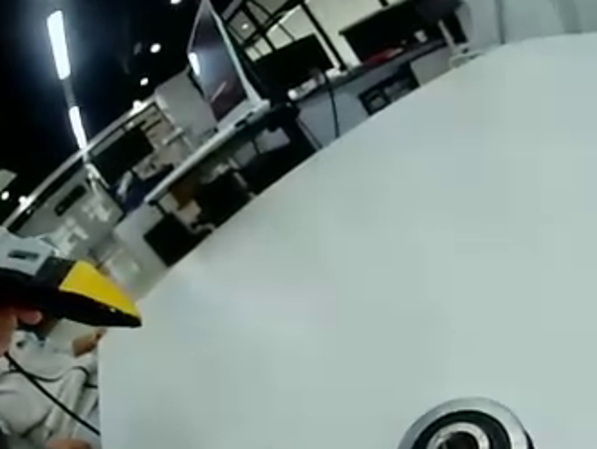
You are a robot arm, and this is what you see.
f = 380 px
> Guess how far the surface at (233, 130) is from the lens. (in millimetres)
602 mm.
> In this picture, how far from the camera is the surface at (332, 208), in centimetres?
35.5 cm.
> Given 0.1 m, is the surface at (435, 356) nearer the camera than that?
No.
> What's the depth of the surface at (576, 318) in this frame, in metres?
0.121 m.
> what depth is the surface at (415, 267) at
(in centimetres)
20.7 cm.
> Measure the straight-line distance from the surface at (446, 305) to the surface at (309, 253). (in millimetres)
145 mm.
